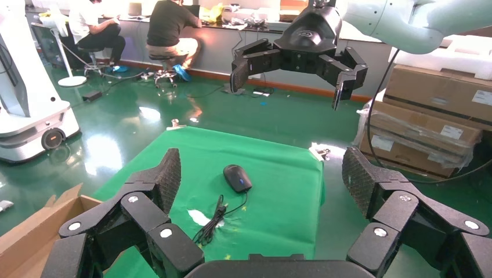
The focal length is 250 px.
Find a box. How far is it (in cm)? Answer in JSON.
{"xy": [446, 95], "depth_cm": 159.5}
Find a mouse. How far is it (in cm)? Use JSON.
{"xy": [238, 179], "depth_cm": 71.3}
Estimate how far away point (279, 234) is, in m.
0.60
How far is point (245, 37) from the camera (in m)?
3.14
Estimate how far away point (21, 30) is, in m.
1.79
